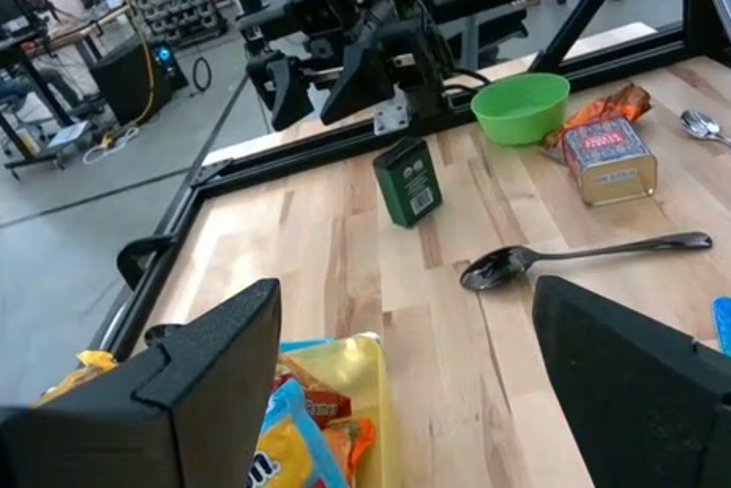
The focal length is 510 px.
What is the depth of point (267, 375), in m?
0.096
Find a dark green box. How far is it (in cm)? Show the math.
Pixel: (408, 180)
Edges: (396, 144), (421, 219)
Apparent size = √((421 − 396)² + (219 − 144)²) = 79 px
Physical size ≈ 8.7 cm
Distance = focal length × physical size ÷ apparent size = 510 × 8.7 ÷ 79 = 56.2 cm
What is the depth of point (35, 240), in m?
3.229
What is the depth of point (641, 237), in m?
0.437
